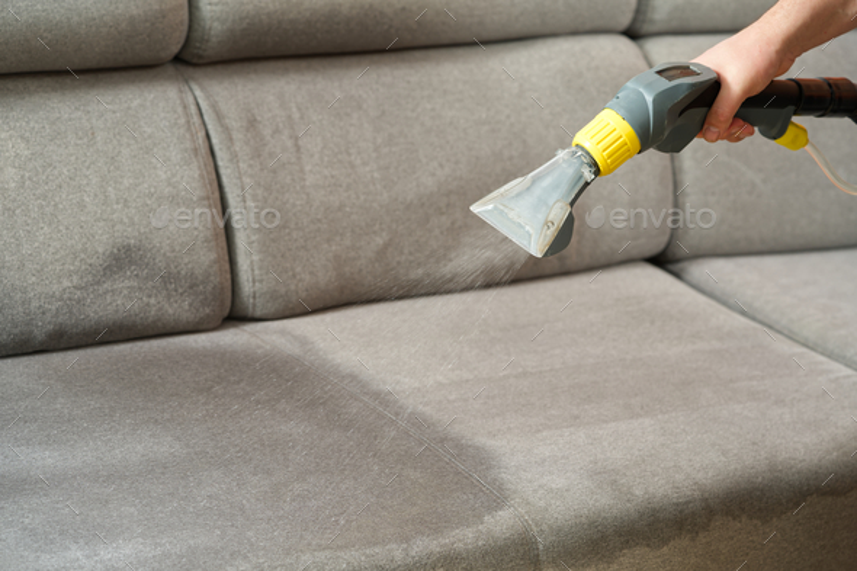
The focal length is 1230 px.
[request] How far is the hose connector near column 607, row 140 from me, looking through this camera (feet)?
[reply] ~4.4 ft
[request] For this image, is the camera closer to the grey plastic tool body near column 684, row 106 or not, when compared with the sofa backrest cushion near column 408, row 166? Write 1 for yes and 0 for no.
[reply] 1
[request] Report the depth difference of the surface at column 407, row 333 with respect to the surface at column 770, row 76. Measure in feet.
[reply] ~1.3 ft
